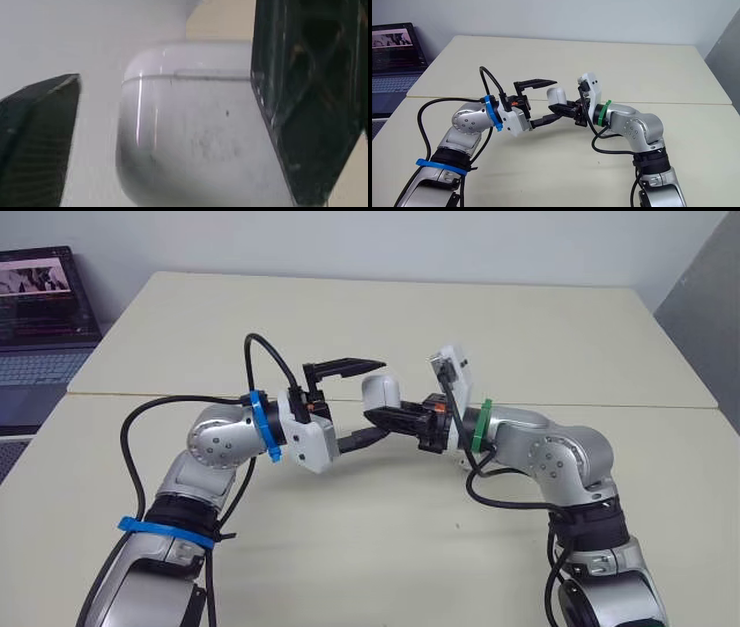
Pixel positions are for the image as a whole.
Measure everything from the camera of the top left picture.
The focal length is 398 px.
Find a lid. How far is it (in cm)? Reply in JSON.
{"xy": [186, 60], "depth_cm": 8.9}
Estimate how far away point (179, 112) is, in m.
0.09
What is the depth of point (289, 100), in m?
0.09
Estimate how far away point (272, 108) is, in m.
0.09
